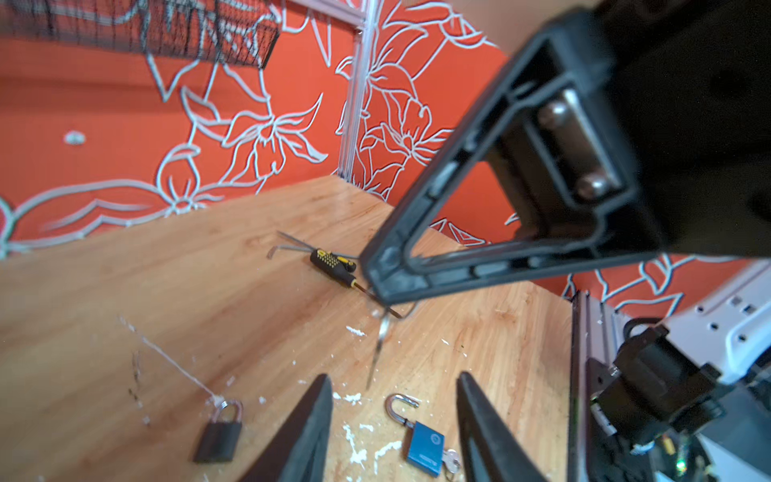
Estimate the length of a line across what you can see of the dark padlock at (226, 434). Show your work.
Physical size ≈ 3.3 cm
Edges: (205, 427), (238, 438)
Apparent size = √((238 − 205)² + (438 − 427)²) = 35 px
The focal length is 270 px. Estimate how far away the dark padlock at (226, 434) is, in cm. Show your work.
Depth = focal length × physical size ÷ apparent size = 270 × 3.3 ÷ 35 = 25.5 cm
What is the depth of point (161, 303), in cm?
36.2
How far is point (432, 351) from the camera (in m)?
0.40
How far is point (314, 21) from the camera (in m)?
0.61
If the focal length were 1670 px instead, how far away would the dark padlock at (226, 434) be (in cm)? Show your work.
Depth = focal length × physical size ÷ apparent size = 1670 × 3.3 ÷ 35 = 157.5 cm
